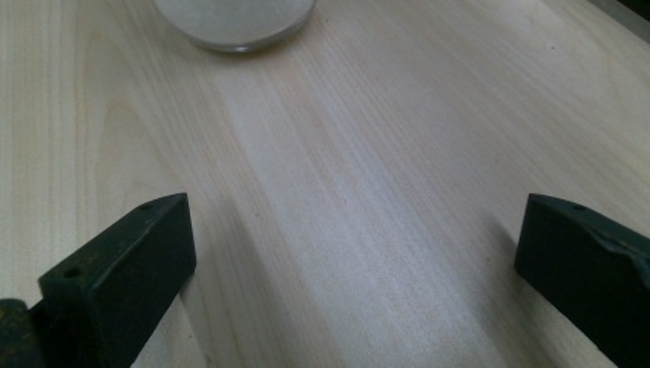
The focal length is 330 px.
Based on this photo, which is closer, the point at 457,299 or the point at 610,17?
the point at 457,299

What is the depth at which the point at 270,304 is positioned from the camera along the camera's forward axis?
0.120 metres

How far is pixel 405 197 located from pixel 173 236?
0.295 feet

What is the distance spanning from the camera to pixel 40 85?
0.560ft

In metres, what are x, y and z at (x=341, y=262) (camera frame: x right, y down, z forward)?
(0.006, 0.030, 0.126)

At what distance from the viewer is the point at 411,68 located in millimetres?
171

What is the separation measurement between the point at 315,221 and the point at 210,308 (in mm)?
50

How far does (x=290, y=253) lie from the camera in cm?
12.8

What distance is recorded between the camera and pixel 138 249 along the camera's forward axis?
0.236 feet

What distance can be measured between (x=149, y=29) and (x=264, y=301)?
167 mm

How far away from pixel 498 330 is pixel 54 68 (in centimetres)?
24.1

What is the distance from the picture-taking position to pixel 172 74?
0.568ft

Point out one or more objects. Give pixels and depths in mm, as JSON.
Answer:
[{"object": "white jar", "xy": [230, 19], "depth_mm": 174}]

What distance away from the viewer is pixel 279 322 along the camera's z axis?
11.7 cm

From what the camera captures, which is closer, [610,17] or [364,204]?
[364,204]

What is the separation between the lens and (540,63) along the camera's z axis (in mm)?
171

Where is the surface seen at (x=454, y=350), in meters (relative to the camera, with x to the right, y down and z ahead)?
(0.044, 0.057, 0.113)
